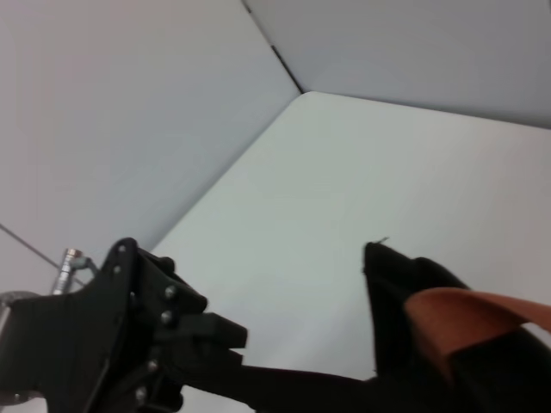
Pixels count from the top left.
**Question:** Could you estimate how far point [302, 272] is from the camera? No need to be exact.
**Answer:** 20 inches

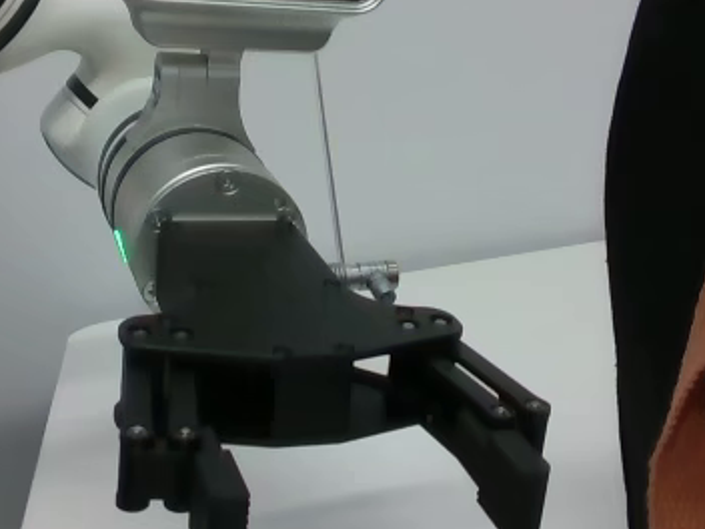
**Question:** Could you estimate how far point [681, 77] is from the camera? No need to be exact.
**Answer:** 12 inches

